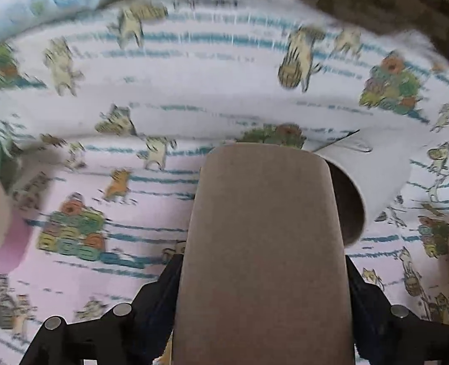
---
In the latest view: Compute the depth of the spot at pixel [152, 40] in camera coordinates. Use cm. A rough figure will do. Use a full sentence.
The picture puts the spot at pixel [152, 40] at a depth of 17 cm.
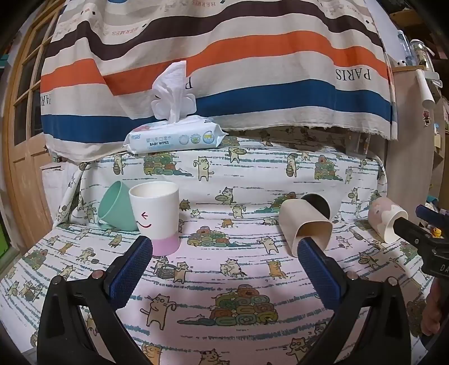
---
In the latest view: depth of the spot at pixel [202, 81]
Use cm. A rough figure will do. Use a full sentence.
The range from the camera to the spot at pixel [202, 81] is 36 cm.
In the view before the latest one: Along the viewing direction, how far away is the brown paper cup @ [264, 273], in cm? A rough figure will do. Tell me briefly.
The brown paper cup @ [264, 273] sits 8 cm from the camera.
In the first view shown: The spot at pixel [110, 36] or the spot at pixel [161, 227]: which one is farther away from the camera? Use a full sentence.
Between the spot at pixel [110, 36] and the spot at pixel [161, 227], the greater distance from the camera belongs to the spot at pixel [161, 227].
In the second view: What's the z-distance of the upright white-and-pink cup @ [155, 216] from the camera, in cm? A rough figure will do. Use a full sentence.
Measured from the camera, the upright white-and-pink cup @ [155, 216] is 22 cm away.
